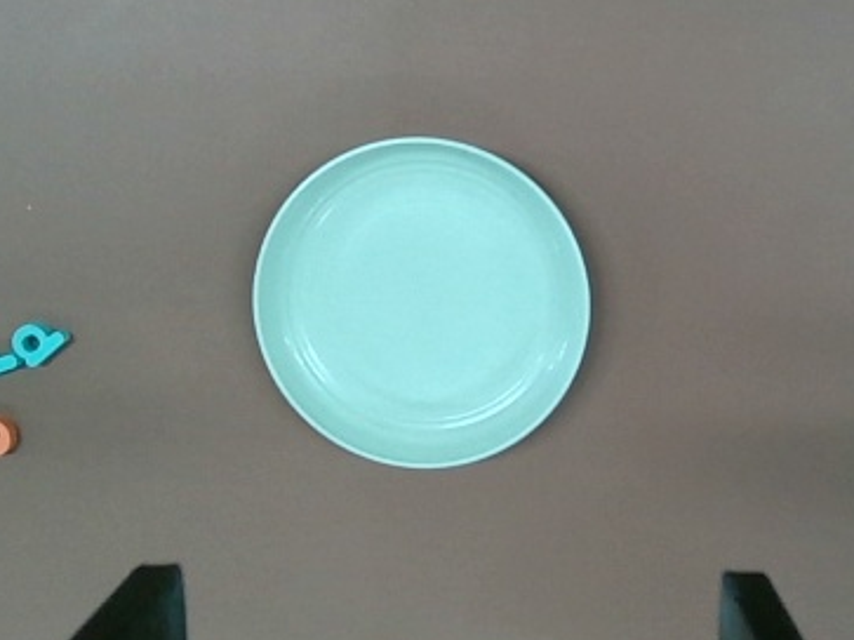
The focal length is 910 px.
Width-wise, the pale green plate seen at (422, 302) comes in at twenty centimetres.
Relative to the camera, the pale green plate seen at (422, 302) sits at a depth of fifty-five centimetres.
